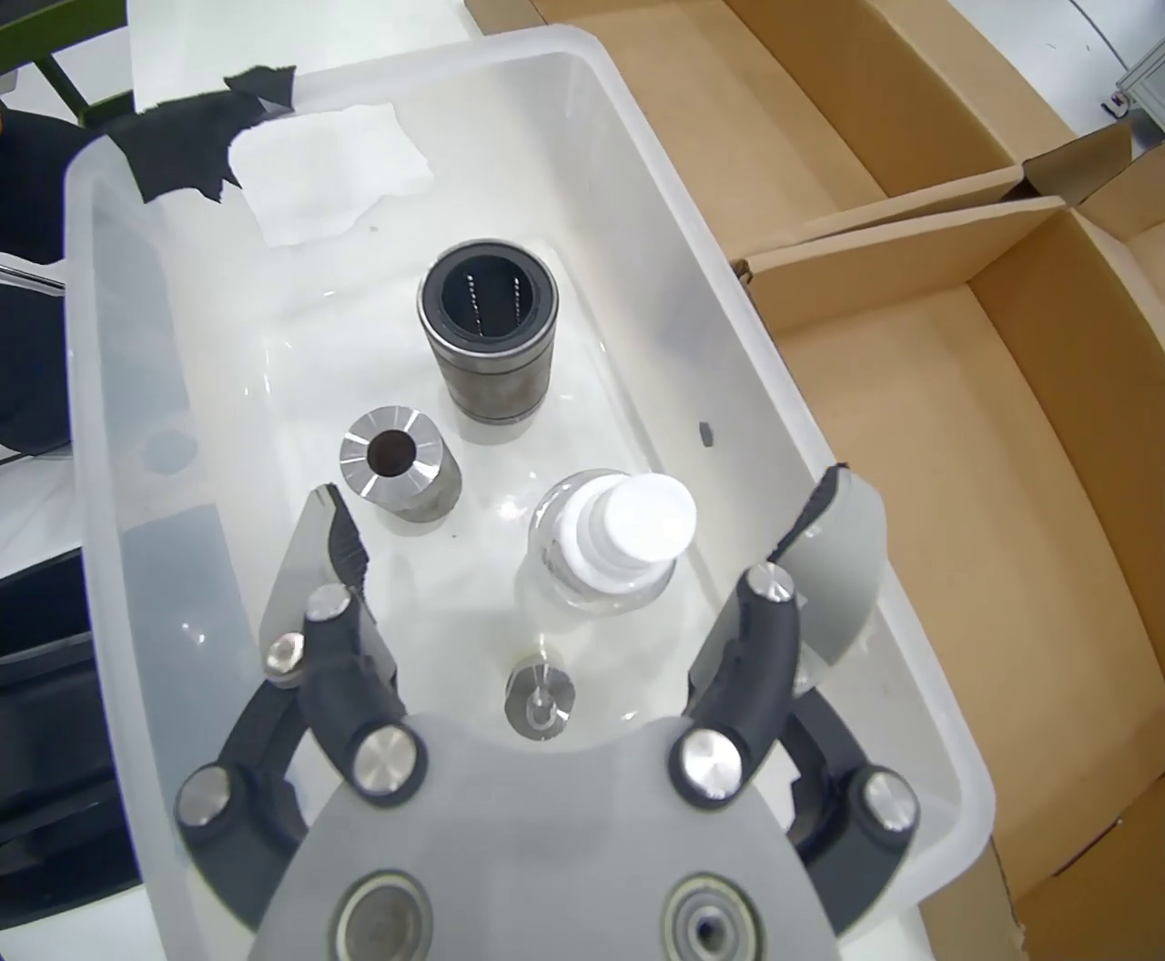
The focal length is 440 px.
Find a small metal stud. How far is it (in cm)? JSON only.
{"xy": [540, 697], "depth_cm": 14.9}
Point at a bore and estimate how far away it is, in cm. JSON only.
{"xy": [396, 460], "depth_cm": 17.1}
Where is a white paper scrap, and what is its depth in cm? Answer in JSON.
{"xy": [319, 187], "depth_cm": 17.9}
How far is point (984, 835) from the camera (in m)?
0.10
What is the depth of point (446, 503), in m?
0.20
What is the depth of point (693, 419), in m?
0.18
